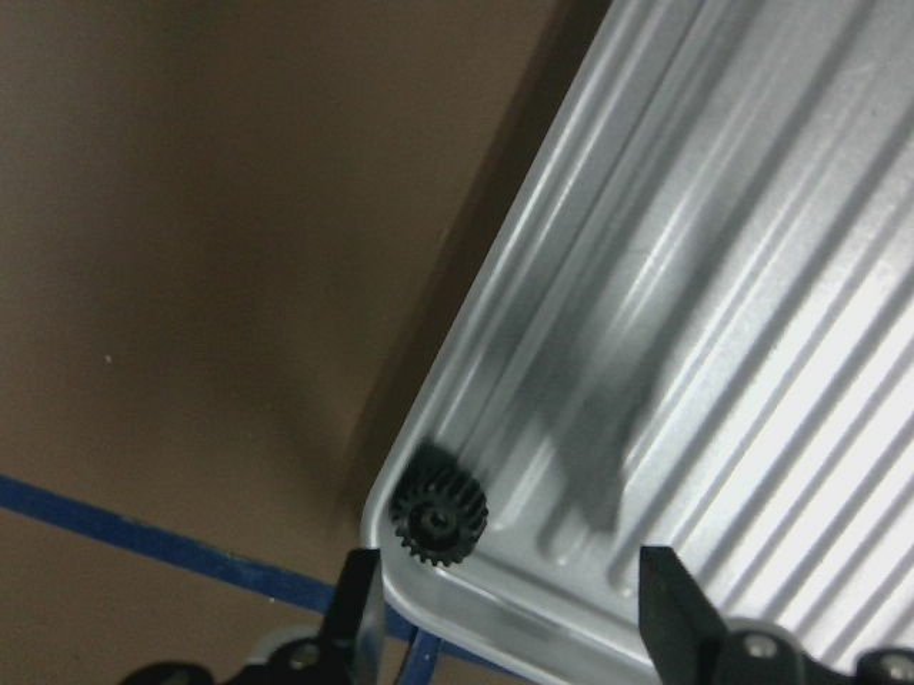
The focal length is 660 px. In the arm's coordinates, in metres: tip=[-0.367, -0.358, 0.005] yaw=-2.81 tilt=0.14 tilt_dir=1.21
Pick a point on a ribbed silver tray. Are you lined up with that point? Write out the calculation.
Ribbed silver tray: at (716, 328)
Spot straight below the gripper: (509, 554)
Gap right in the picture ~ 0.047 m
Gap up in the picture ~ 0.060 m
Picture right, in the arm's axes = (cos(yaw), sin(yaw)) = (cos(-2.81), sin(-2.81)) = (-0.946, -0.326)
Picture up, in the arm's axes = (-sin(yaw), cos(yaw)) = (0.326, -0.946)
Move = gap right * picture right + gap up * picture up = 0.047 * (-0.946, -0.326) + 0.060 * (0.326, -0.946) = (-0.025, -0.072) m
New position = tip + move = (-0.367, -0.358) + (-0.025, -0.072) = (-0.392, -0.430) m
Distance to move = sqrt((-0.025)**2 + (-0.072)**2) = 0.076 m
Lined up (within 0.02 m)? 0.076 >= 0.02, so no
